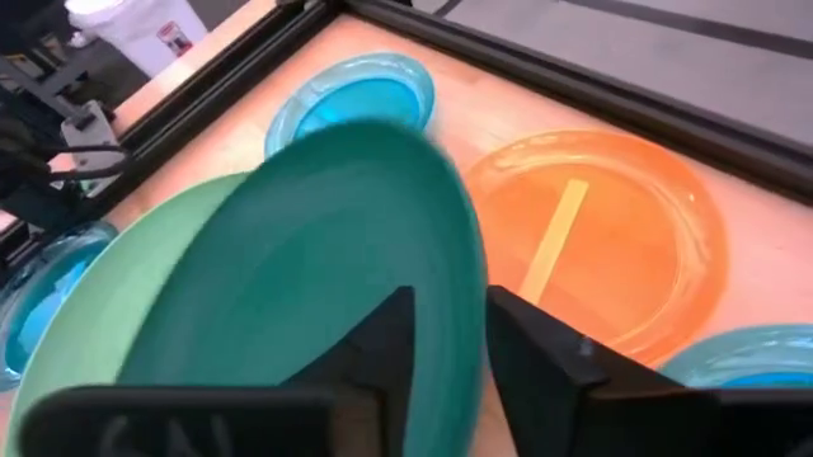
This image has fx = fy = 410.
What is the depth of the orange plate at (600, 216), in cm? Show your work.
Physical size ≈ 15.8 cm
Edges: (478, 161), (719, 293)
Apparent size = √((719 − 478)² + (293 − 161)²) = 275 px
Distance from the camera = focal length × physical size ÷ apparent size = 410 × 15.8 ÷ 275 = 23.6 cm
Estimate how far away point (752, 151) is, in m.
0.220
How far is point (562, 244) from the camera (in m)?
0.244
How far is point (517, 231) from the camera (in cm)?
25.8
